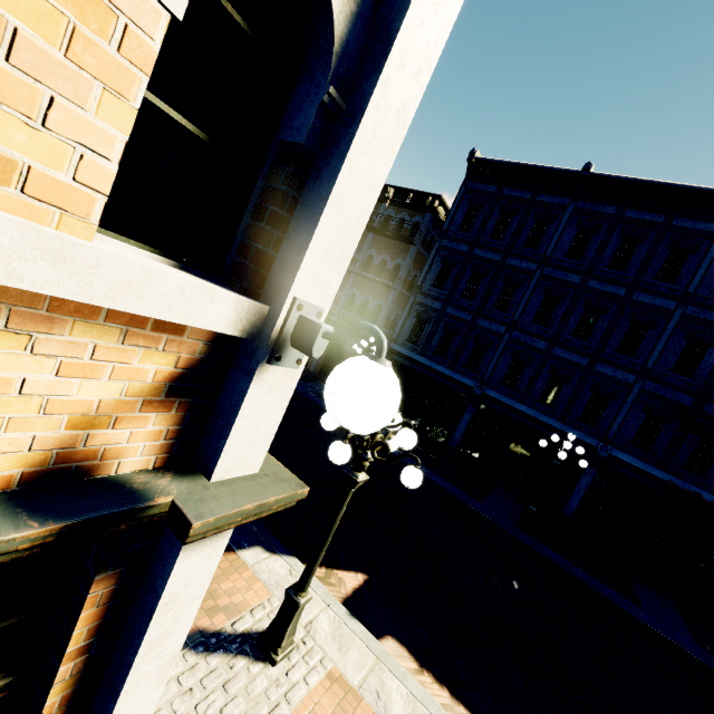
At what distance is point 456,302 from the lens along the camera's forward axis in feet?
56.7

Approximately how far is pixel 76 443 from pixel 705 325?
17.5 meters

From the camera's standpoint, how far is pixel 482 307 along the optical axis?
16453mm

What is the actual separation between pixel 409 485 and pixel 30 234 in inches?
147

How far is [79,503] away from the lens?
1.22 metres

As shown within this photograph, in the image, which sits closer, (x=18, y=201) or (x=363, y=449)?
(x=18, y=201)

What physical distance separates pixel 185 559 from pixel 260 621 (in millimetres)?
4163

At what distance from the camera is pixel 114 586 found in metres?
1.66

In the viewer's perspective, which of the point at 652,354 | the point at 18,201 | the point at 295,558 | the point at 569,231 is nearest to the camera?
the point at 18,201

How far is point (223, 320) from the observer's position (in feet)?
4.66

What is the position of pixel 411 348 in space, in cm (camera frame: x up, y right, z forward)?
(43, 276, 1819)

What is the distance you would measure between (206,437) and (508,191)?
1862 cm

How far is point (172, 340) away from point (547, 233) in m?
17.7

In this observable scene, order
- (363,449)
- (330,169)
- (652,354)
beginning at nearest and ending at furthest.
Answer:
1. (330,169)
2. (363,449)
3. (652,354)

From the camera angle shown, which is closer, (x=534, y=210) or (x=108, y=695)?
(x=108, y=695)

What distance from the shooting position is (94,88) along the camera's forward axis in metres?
0.92

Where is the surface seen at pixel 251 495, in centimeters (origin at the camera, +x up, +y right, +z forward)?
(-65, -49, 167)

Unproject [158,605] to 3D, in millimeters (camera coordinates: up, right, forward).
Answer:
(-1190, -950, 1712)

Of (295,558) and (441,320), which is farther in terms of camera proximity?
(441,320)

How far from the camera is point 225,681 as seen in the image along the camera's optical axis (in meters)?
4.04

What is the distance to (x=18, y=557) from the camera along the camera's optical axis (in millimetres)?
1081

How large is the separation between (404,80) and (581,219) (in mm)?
16878

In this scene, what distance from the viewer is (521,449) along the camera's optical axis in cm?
1638
